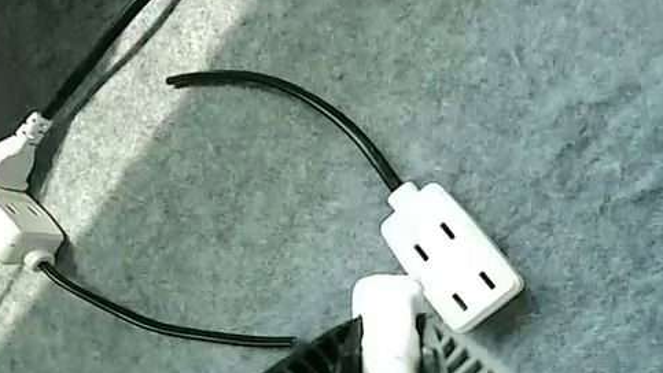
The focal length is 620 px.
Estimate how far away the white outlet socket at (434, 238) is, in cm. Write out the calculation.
Actual size ≈ 5.5 cm
Edges: (397, 192), (493, 312)
Size in pixels = √((493 - 397)² + (312 - 192)²) = 154 px
Distance from the camera = focal length · actual size / size in pixels = 620 · 5.5 / 154 = 22.1 cm
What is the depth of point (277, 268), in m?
0.26
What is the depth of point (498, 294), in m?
0.21
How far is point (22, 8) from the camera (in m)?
0.30
